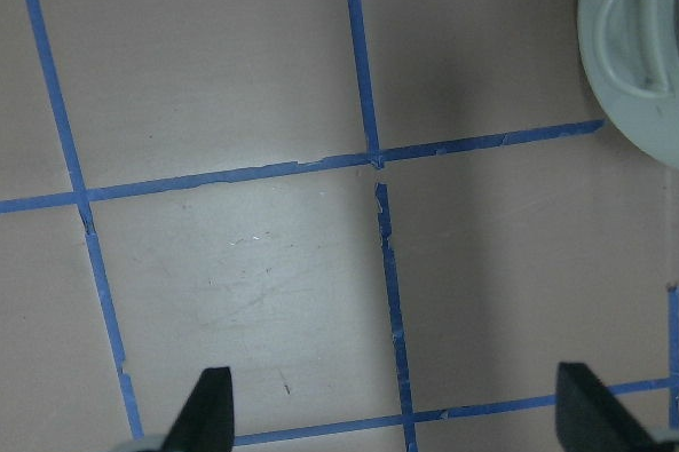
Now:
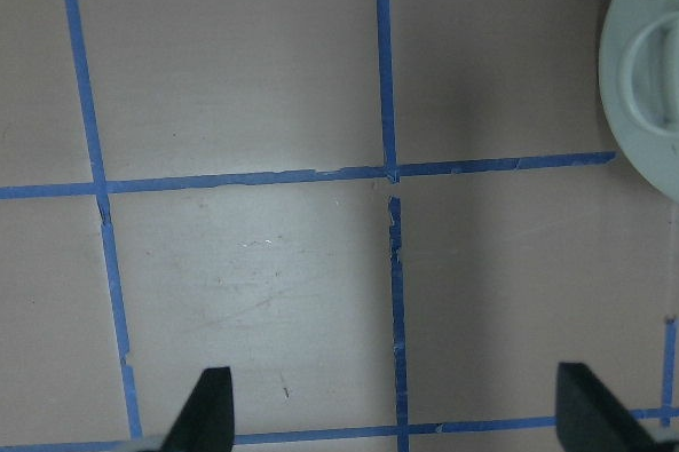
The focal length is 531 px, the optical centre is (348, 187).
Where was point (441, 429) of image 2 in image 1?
[447, 415]
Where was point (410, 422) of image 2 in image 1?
[415, 410]
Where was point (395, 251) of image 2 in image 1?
[386, 238]
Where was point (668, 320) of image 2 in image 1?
[670, 288]
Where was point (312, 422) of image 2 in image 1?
[315, 418]
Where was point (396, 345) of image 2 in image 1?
[394, 333]
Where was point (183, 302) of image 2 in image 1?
[175, 306]
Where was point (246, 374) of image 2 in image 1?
[246, 374]
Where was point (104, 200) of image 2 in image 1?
[86, 209]
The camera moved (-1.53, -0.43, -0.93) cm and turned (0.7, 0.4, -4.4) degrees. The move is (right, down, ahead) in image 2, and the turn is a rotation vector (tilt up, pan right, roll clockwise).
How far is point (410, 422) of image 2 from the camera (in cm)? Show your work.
Match in image 1: (415, 410)
Lens distortion: small
With the camera's turn undone = (415, 410) rotated by (-0.7, -0.4, 4.4) degrees = (394, 422)
Disparity in x = 394 - 410 = -16 px
Pixels from centre = 394 - 348 = 46 px
Depth = (focal length × move right - pixels from centre × move ahead) / disparity = (531 × (-1.53) - 46 × (-0.93)) / (-16) = (-812.43 - (-42.78)) / (-16) = -769.65 / (-16) = 48.1 cm
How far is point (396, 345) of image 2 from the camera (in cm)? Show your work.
Match in image 1: (394, 333)
Lens distortion: small
With the camera's turn undone = (394, 333) rotated by (-0.7, -0.4, 4.4) degrees = (379, 343)
Disparity in x = 379 - 396 = -17 px
Pixels from centre = 379 - 348 = 31 px
Depth = (focal length × move right - pixels from centre × move ahead) / disparity = (531 × (-1.53) - 31 × (-0.93)) / (-17) = (-812.43 - (-28.83)) / (-17) = -783.6 / (-17) = 46.1 cm
